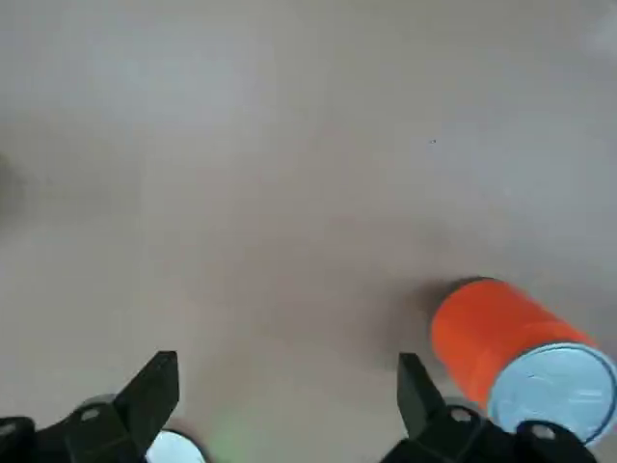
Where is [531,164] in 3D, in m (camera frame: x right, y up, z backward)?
(0.355, 0.116, -0.595)

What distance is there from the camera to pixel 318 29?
54.9cm

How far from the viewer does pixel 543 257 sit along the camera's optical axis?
628 mm

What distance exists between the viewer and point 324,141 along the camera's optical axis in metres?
0.584

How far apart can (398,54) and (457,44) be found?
0.292ft

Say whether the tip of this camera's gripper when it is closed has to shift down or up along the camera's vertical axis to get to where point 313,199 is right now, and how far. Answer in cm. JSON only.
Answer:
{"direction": "up", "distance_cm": 11.1}

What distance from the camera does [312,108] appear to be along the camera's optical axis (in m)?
0.573

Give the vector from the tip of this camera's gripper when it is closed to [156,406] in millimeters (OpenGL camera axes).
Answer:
(-43, -6, 32)

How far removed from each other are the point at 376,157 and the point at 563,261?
1.212 ft

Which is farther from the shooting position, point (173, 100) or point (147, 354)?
point (147, 354)

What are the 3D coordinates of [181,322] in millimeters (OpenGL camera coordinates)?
(-223, -149, -648)

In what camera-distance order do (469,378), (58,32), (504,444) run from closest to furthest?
(504,444) < (469,378) < (58,32)

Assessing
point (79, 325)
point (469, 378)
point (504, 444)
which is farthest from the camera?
point (79, 325)

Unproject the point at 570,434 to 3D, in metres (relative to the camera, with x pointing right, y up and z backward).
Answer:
(0.062, -0.047, -0.088)

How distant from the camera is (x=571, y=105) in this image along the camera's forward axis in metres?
0.576

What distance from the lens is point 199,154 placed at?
587 millimetres

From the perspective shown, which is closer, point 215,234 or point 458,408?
point 458,408

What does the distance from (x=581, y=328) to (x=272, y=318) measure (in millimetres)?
546

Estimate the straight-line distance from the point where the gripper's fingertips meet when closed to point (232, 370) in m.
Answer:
0.562

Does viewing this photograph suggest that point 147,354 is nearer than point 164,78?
No

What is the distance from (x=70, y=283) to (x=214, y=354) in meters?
0.272

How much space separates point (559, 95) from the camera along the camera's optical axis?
1.878 feet

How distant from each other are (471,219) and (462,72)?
22.8cm

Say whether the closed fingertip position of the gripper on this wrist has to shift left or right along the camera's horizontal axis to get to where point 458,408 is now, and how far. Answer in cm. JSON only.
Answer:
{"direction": "right", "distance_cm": 4.7}

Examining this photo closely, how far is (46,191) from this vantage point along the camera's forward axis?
23.47 inches

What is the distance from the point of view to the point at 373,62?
1.835 feet

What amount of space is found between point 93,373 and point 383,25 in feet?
2.487
